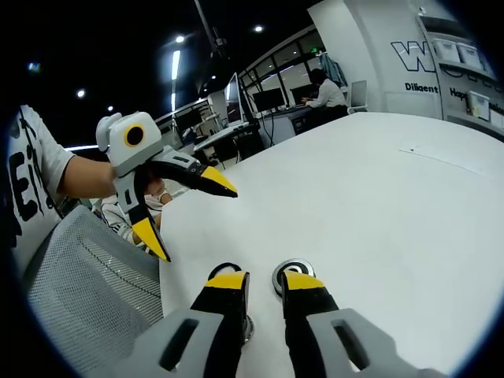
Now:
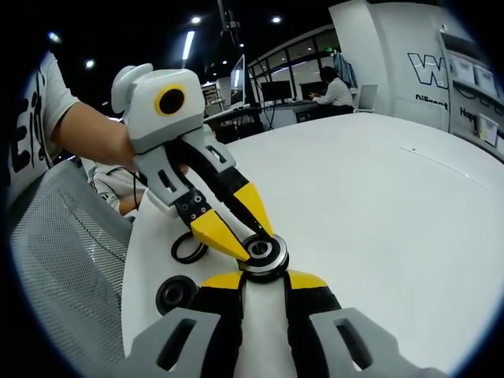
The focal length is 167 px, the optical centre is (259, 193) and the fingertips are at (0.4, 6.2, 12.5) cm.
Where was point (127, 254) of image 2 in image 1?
[162, 287]
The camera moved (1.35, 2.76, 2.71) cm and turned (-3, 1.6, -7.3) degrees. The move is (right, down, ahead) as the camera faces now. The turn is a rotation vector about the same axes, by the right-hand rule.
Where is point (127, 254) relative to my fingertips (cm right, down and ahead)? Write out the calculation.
Same point in image 1: (162, 287)
Lens distortion: too large to triangulate
Depth: about 17.0 cm
Right of the camera: about -18.6 cm
Down from the camera: about 8.7 cm
From the fingertips = (right, down, depth) - fingertips = (-18.6, 8.7, 17.0) - (0.4, 6.2, 12.5) = (-19.0, 2.5, 4.5) cm
Between the fingers? no
